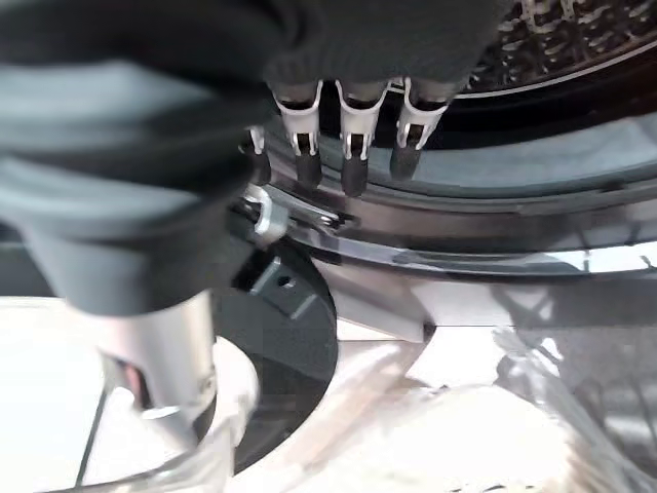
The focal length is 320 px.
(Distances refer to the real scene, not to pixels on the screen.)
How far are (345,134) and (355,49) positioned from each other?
0.09 meters

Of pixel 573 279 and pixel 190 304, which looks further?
pixel 573 279

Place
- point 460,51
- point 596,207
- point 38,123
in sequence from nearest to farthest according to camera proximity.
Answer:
1. point 38,123
2. point 460,51
3. point 596,207

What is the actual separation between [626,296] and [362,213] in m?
0.24

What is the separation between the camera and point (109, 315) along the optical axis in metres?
0.07

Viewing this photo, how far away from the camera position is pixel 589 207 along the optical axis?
0.707 ft

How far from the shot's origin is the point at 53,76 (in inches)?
1.68

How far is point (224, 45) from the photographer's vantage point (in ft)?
0.16

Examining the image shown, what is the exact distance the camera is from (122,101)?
4.5 centimetres

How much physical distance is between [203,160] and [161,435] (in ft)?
0.23

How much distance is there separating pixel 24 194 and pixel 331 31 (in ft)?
0.18

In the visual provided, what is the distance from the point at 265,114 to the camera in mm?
61

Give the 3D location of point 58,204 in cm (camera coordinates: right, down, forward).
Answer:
(-4.0, -0.9, 5.1)

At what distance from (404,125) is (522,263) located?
0.19 m

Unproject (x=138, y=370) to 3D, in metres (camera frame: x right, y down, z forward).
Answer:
(-0.039, 0.024, 0.073)

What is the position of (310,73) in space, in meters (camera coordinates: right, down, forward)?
(-0.001, -0.038, 0.065)

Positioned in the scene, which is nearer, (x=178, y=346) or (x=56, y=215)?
(x=56, y=215)

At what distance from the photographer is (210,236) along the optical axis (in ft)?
0.22

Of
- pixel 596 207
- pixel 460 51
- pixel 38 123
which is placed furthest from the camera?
pixel 596 207

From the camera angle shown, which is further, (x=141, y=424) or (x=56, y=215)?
(x=141, y=424)

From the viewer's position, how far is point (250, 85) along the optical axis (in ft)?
0.18

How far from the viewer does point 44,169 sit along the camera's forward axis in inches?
1.94

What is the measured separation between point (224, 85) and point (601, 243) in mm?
286
